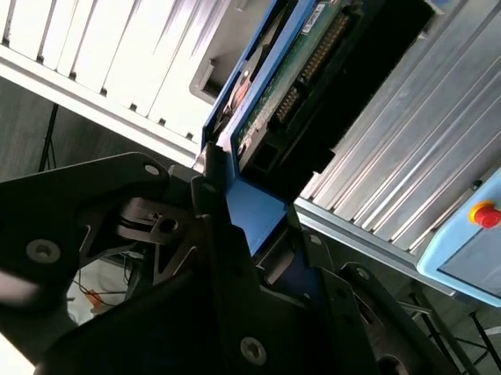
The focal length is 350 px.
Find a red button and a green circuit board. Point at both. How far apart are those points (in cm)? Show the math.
Red button: at (488, 217), depth ≈ 45.9 cm
Green circuit board: at (314, 24), depth ≈ 12.2 cm
Gap in the image plane ≈ 33.4 cm
Depth gap = 45.9 − 12.2 = 33.7 cm
Straight-line distance = √(gap in the image plane² + depth gap²) = √(33.4² + 33.7²) = 47.4 cm
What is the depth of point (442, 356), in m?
0.097
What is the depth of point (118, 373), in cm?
5.7
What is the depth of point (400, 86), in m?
0.430
